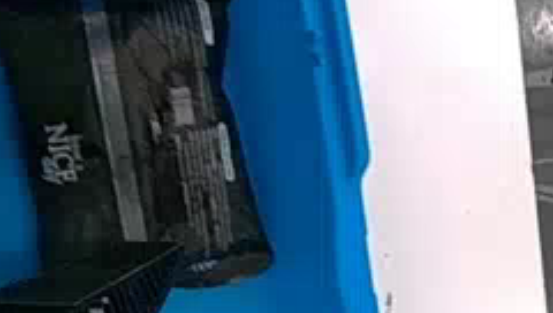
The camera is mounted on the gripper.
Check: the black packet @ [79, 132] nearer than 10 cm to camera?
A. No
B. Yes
A

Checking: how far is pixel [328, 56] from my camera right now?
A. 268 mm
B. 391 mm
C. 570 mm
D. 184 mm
D

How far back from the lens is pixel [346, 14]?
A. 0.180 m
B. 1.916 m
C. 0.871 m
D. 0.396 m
A

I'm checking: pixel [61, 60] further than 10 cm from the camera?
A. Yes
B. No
A

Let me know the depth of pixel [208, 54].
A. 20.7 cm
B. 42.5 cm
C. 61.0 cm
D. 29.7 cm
A

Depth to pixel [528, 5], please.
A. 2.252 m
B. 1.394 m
B

